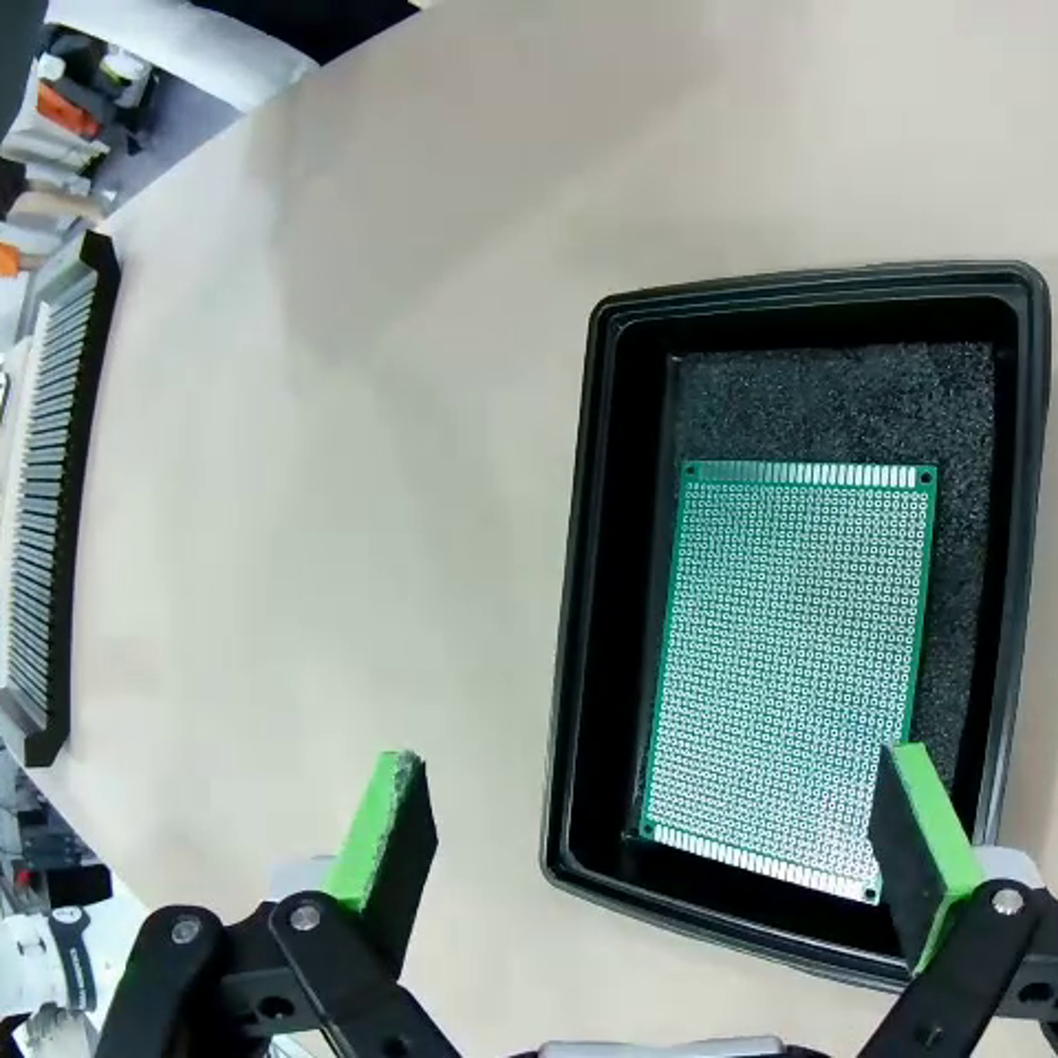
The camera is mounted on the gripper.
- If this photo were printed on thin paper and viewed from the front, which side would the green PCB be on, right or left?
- Right
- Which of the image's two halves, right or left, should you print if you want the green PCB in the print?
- Right
